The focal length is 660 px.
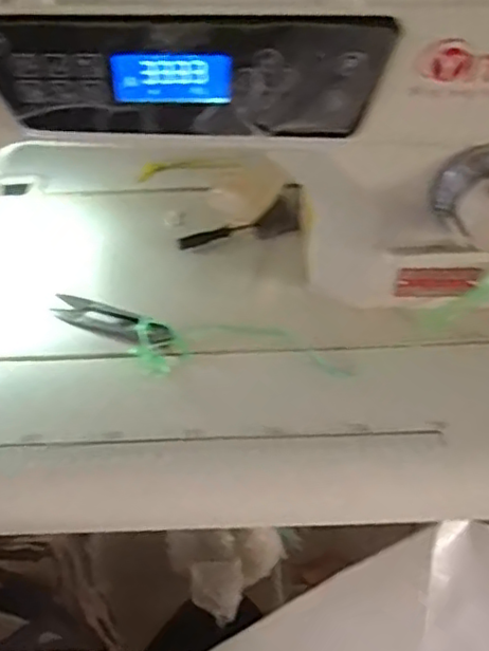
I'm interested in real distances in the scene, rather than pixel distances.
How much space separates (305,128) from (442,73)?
0.236ft

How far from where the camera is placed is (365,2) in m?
0.314

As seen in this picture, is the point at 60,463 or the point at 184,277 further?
the point at 184,277

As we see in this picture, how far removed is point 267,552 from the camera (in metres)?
0.540

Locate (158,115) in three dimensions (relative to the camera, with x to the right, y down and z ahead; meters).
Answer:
(-0.045, -0.110, 0.347)

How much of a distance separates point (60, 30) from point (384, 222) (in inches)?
8.32

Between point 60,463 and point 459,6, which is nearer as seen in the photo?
point 459,6

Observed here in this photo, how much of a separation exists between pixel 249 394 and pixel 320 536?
0.772 ft

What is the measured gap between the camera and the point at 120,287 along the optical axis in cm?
47.3

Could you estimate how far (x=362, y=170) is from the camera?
0.384 metres

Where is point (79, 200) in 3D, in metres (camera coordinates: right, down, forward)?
(-0.134, -0.102, 0.536)

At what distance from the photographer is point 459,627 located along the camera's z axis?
1.544ft

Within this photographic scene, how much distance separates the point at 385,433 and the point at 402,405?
0.023 meters

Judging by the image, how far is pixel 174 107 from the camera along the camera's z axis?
0.346m

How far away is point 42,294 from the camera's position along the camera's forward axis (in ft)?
1.538

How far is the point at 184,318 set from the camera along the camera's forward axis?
455mm

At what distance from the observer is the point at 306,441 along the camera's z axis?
1.297ft

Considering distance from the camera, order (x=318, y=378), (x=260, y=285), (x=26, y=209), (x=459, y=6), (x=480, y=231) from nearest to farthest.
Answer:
1. (x=459, y=6)
2. (x=480, y=231)
3. (x=318, y=378)
4. (x=260, y=285)
5. (x=26, y=209)

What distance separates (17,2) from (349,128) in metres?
0.175

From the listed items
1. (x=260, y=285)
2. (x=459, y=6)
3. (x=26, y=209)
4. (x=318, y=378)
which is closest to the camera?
(x=459, y=6)

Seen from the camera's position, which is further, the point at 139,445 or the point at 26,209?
the point at 26,209

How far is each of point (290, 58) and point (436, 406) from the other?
0.221m

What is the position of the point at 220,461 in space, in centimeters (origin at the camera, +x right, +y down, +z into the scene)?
(-1.4, 8.1, 39.0)
